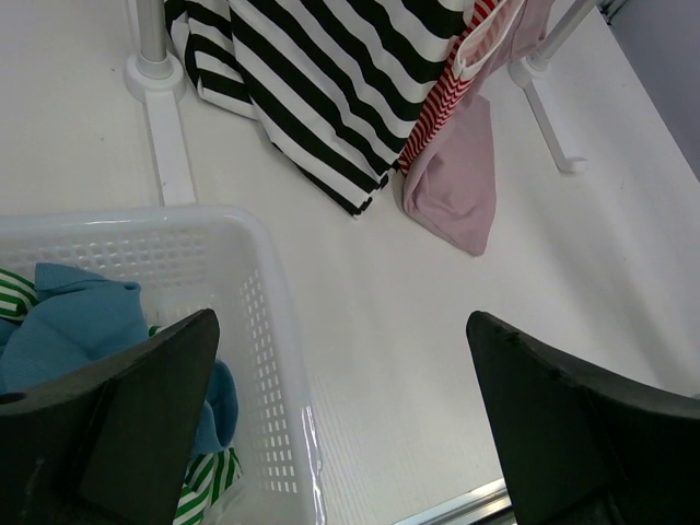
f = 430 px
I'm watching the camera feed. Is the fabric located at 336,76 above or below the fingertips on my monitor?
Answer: In the photo, the fabric located at 336,76 is above the fingertips.
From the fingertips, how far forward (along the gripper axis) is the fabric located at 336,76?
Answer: The fabric located at 336,76 lies ahead of the gripper tips, along the gripper axis, by 32.7 cm.
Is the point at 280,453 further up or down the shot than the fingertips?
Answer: The point at 280,453 is further down in the shot.
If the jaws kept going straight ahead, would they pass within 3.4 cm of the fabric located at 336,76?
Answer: no
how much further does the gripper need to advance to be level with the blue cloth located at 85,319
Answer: In the pointing direction, the distance still to close between the jaws and the blue cloth located at 85,319 is 7.7 cm.
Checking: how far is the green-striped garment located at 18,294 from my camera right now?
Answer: The green-striped garment located at 18,294 lies at roughly 28.9 cm from the camera.
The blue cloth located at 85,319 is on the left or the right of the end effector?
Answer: To reach the blue cloth located at 85,319, the hand has to go left.
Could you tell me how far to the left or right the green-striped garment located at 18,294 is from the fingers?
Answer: The off-center distance of the green-striped garment located at 18,294 from the gripper centerline is 22.7 cm to the left.
